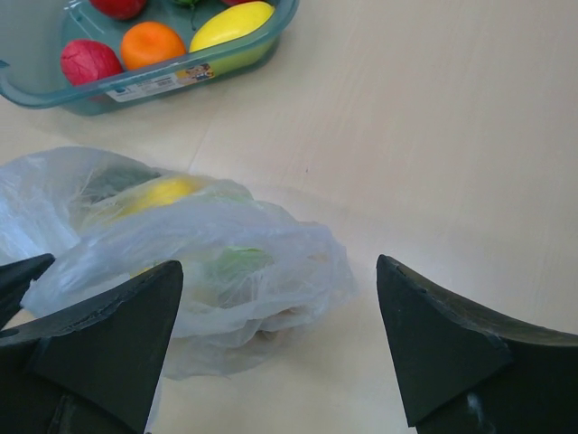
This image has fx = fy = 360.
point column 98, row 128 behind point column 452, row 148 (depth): 6.1 centimeters.
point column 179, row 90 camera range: 46.1 centimeters.
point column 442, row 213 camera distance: 38.9 centimeters.
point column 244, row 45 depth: 37.2 centimeters.
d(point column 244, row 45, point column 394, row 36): 19.6 centimeters.
